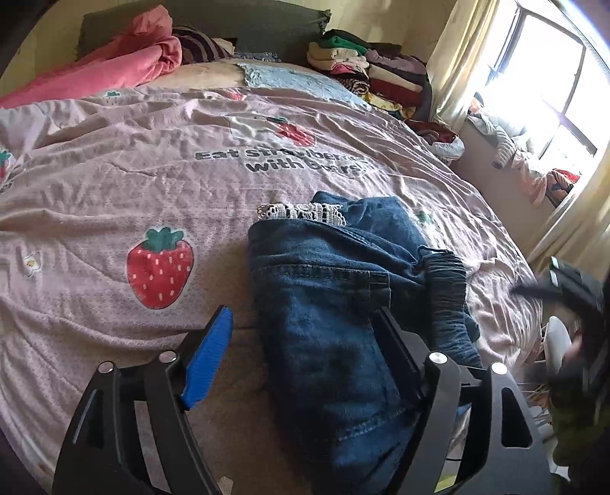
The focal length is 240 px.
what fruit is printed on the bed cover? Red strawberries with green tops are printed on it.
Could you estimate how far the point at (x=376, y=74) is from the camera, in metres? No need to be exact. Number only. 1.31
Need depth of the jeans seen at (x=343, y=297) from the camera. (Unit: metres) No need to be exact. Number only. 0.13
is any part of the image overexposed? Yes, the window at the upper right is blown out to white.
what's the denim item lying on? It's lying on the bed, on top of the pale pink bedding.
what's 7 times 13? 7 times 13 is 91.
